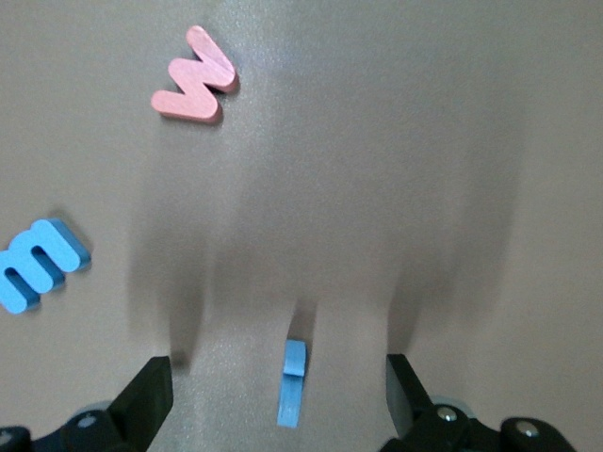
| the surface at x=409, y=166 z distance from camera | 15 cm |
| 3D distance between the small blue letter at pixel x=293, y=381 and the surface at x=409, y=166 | 10 cm |
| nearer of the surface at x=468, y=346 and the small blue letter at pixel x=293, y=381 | the small blue letter at pixel x=293, y=381 |
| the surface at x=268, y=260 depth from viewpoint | 15 cm |
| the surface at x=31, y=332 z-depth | 15 cm |
